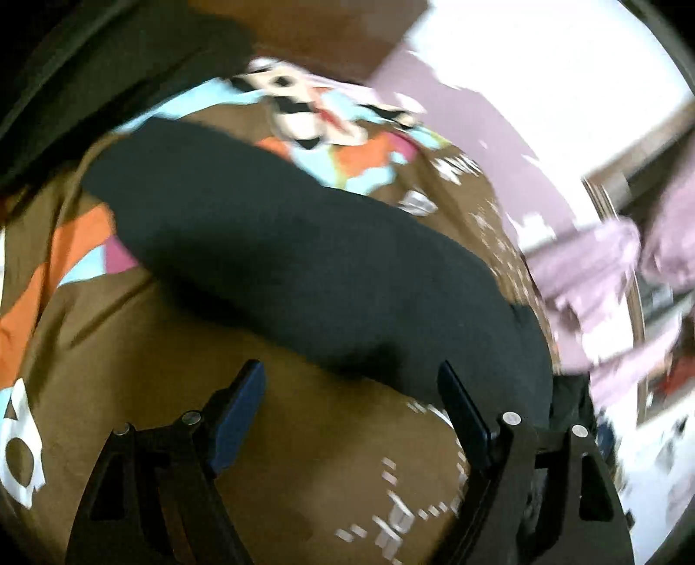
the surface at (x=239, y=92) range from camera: 221 millimeters
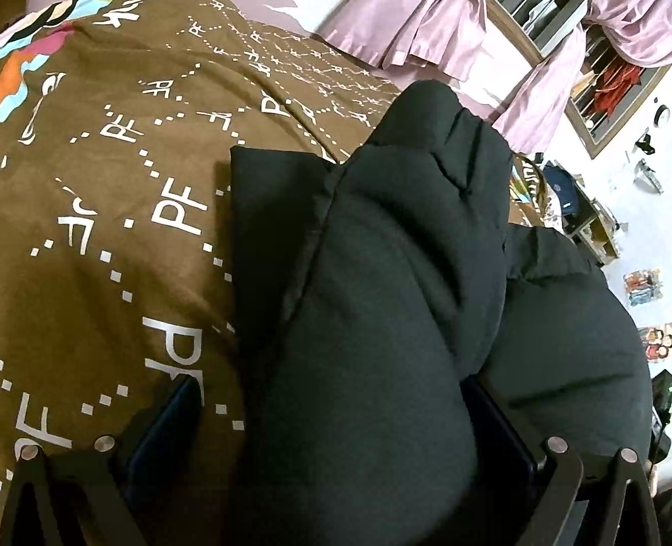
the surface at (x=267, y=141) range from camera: 211 millimeters
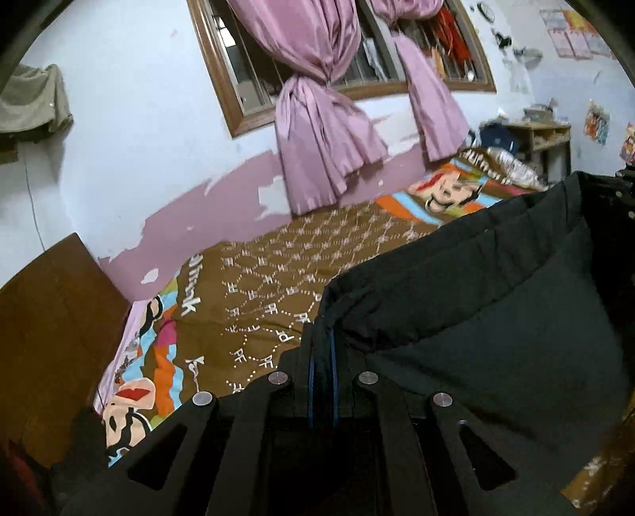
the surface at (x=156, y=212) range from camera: 872 millimeters
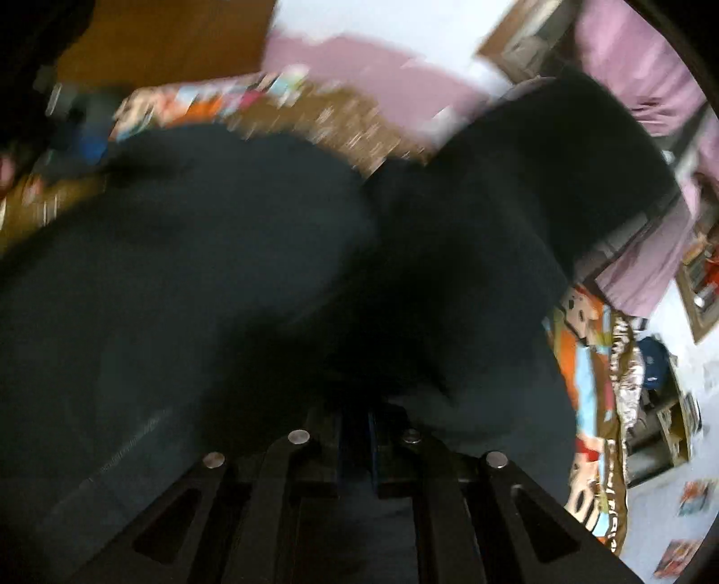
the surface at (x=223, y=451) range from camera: 118 millimeters
